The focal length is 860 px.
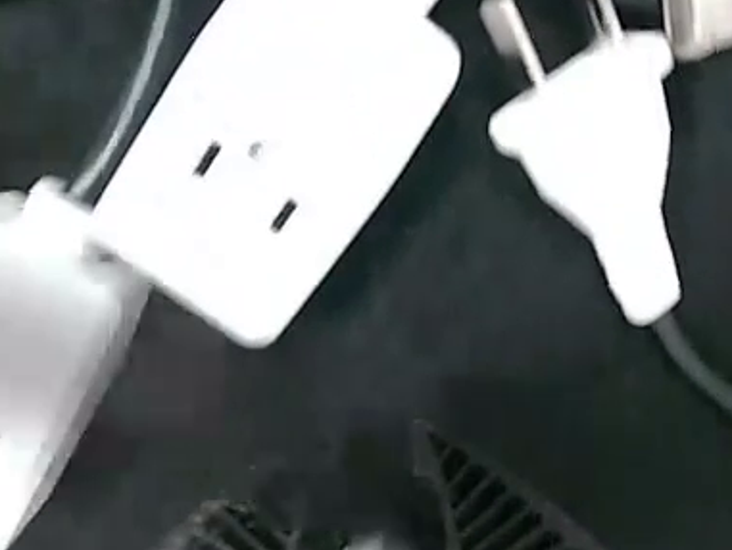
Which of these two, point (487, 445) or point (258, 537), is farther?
point (487, 445)

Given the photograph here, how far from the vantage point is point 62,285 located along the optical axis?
0.130 metres

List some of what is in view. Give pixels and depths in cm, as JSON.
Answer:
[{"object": "loose plug", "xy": [594, 145], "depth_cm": 12.3}]

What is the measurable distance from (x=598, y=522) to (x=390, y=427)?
0.137ft

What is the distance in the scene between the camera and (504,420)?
147 millimetres

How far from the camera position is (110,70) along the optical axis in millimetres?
141

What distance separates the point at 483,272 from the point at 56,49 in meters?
0.074

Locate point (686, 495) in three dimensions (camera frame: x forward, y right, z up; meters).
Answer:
(0.147, 0.057, -0.039)

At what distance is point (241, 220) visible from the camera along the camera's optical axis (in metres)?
0.122

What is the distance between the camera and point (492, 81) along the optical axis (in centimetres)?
13.3

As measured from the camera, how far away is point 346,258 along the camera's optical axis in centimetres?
14.3

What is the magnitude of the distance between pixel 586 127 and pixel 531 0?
0.021m

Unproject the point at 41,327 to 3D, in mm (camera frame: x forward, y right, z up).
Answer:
(131, -47, -8)

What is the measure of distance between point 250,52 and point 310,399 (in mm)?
60

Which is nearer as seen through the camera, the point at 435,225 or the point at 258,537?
the point at 258,537

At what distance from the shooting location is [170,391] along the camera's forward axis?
15.3 centimetres

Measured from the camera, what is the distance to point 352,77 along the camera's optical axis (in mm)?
117
